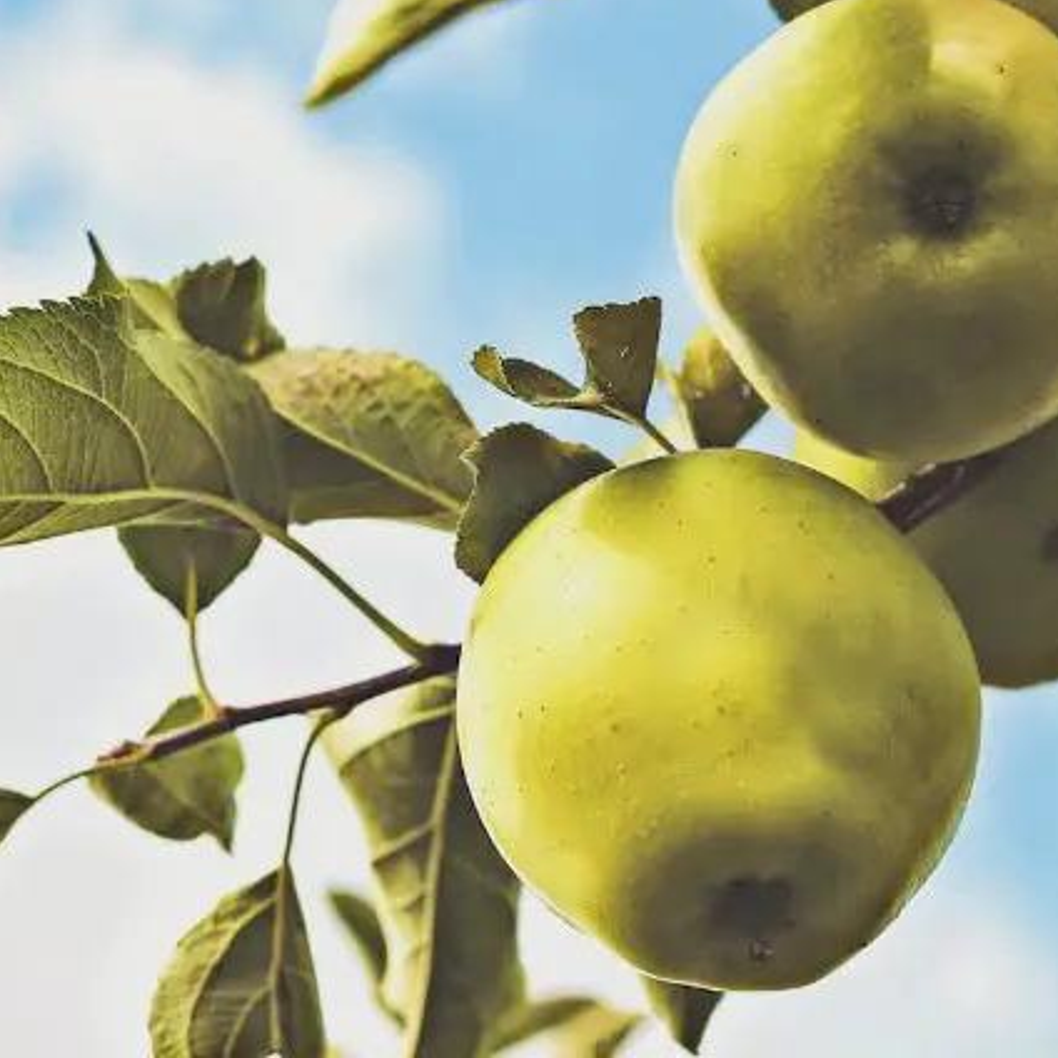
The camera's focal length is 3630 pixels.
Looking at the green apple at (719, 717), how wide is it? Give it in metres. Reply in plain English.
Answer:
Width-wise, the green apple at (719, 717) comes in at 0.070 metres.
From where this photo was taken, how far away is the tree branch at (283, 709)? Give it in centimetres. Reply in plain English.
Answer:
Along the camera's viewing axis, the tree branch at (283, 709) is 54.2 centimetres out.
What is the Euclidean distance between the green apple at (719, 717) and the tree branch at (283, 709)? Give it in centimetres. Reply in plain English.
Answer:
distance from the green apple at (719, 717) to the tree branch at (283, 709) is roughly 9.8 centimetres
